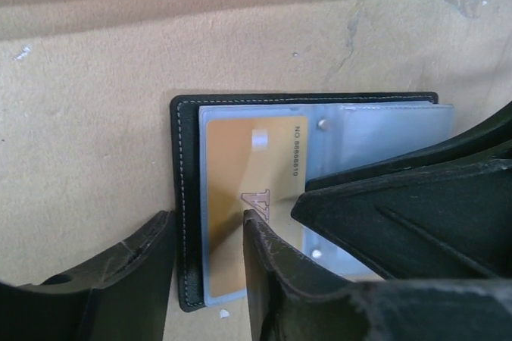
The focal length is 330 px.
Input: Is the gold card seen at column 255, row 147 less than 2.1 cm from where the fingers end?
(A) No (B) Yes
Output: A
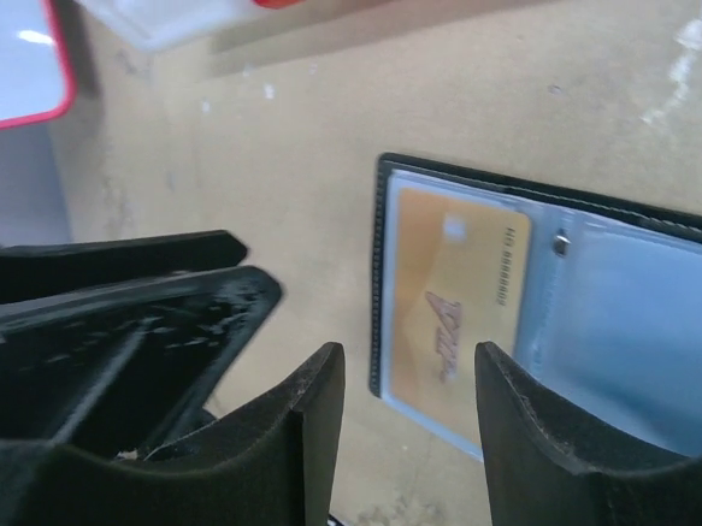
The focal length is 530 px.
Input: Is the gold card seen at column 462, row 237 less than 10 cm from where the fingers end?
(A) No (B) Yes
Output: B
